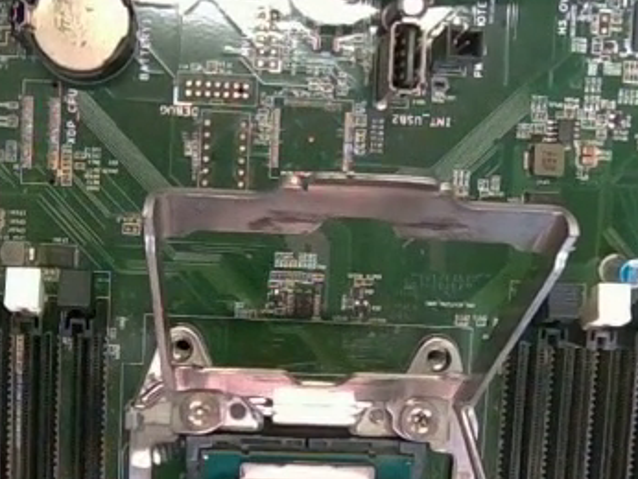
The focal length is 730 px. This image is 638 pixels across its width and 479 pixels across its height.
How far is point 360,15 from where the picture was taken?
162mm

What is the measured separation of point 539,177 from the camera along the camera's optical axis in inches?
6.56

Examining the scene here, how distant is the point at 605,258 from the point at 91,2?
124mm

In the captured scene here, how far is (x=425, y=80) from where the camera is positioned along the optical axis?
15.1cm

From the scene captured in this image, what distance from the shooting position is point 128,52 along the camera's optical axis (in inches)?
6.01

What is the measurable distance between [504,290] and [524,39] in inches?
2.16

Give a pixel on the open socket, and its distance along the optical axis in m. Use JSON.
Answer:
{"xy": [301, 420], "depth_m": 0.153}

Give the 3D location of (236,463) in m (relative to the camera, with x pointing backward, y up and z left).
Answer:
(-0.152, -0.048, 0.017)

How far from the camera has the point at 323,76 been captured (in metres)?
0.161

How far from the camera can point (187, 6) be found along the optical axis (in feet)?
0.518

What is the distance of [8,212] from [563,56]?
0.411ft

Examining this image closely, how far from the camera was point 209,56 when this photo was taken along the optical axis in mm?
158

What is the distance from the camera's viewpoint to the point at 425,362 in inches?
6.39

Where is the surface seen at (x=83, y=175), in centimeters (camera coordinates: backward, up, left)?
(-15.5, 1.4, 5.0)

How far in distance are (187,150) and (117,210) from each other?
0.020 metres
